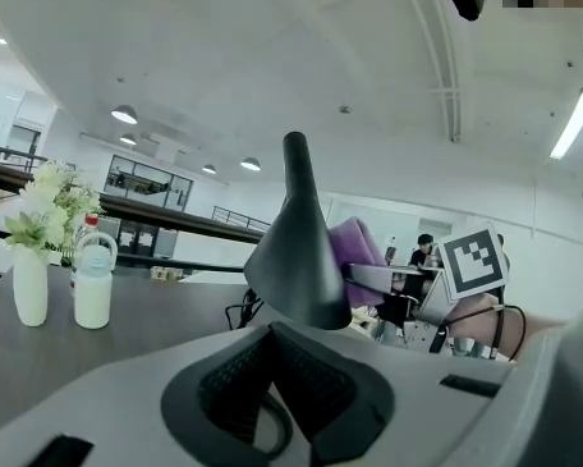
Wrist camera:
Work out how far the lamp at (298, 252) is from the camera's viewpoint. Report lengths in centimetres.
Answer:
Looks like 20.9 cm.
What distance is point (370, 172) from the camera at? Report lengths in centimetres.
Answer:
The depth is 370.5 cm.
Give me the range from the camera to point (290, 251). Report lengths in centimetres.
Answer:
I'd estimate 21.0 cm.
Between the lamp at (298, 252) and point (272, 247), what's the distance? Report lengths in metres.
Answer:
approx 0.031 m
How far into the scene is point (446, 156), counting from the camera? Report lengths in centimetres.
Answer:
283.0 cm.
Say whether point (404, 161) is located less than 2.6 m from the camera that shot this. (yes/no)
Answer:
No.
